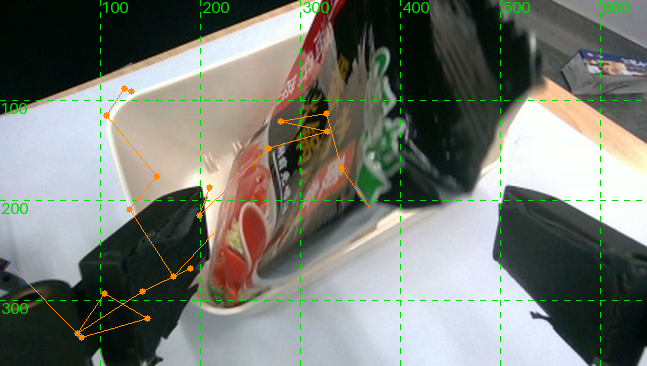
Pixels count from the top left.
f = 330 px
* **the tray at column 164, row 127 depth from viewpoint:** 23.0 centimetres
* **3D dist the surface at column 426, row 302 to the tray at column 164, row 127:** 21.7 centimetres
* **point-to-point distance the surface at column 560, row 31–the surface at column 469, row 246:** 157.0 centimetres
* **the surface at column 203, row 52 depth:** 37.4 centimetres
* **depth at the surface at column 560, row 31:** 136.0 centimetres
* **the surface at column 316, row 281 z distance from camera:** 23.3 centimetres
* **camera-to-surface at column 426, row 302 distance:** 22.5 centimetres
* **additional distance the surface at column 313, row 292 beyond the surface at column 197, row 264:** 14.7 centimetres
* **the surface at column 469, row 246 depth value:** 24.4 centimetres
